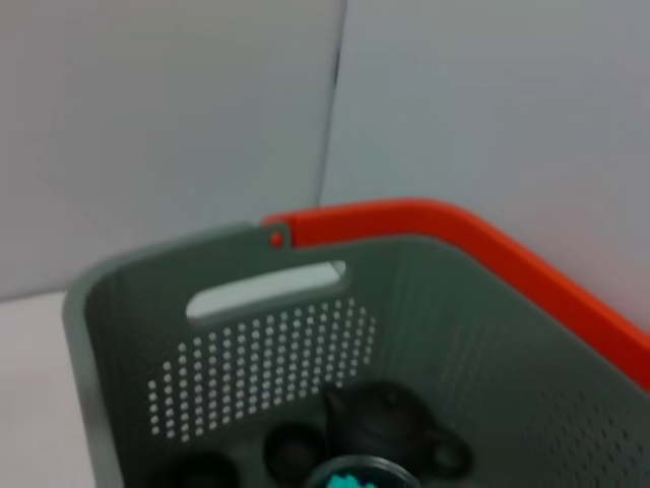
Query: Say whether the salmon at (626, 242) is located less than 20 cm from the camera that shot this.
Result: I can't see the salmon here.
